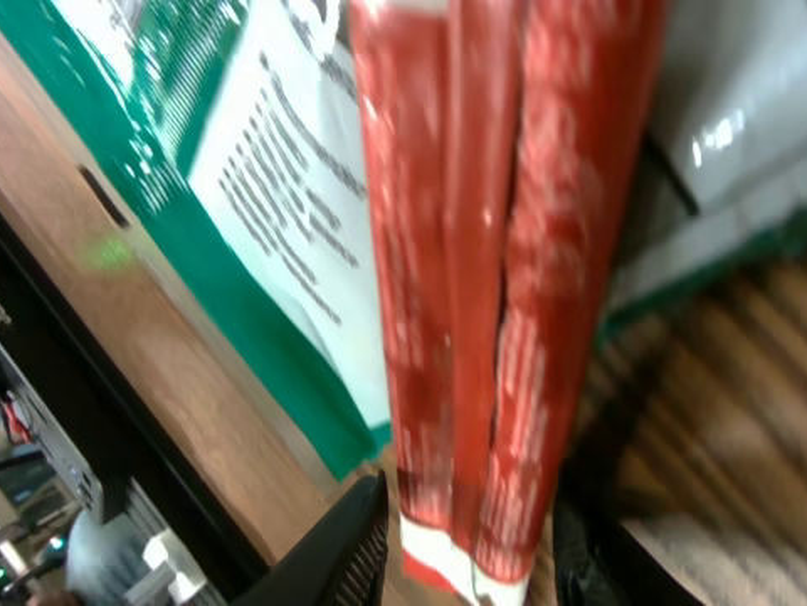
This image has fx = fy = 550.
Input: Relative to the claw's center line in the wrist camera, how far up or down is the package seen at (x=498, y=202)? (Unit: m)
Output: In the tool frame, the package seen at (x=498, y=202)'s up/down displacement from the approach line is 0.058 m up.
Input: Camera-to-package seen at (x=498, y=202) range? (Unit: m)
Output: The picture puts the package seen at (x=498, y=202) at a depth of 0.053 m.
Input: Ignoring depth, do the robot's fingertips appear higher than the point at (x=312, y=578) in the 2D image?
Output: Yes.
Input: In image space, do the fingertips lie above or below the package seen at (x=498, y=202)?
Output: In the photo, the fingertips are below the package seen at (x=498, y=202).
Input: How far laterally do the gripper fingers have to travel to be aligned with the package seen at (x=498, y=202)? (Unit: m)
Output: I need to move sideways to line up with the package seen at (x=498, y=202), and the move is 0.003 m to the right.
